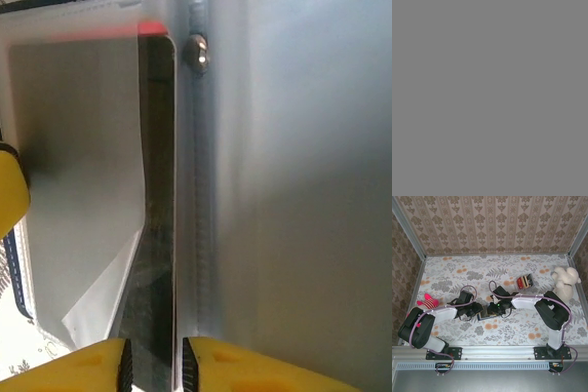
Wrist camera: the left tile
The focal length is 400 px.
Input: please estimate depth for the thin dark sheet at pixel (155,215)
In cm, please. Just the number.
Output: 9.8
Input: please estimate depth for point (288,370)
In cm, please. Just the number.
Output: 7.3
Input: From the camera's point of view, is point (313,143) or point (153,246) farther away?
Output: point (153,246)
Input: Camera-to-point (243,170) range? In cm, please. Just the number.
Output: 8.4
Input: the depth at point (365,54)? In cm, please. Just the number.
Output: 6.7
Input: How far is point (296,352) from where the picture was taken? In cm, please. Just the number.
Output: 9.0
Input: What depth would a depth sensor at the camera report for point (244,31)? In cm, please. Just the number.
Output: 7.6
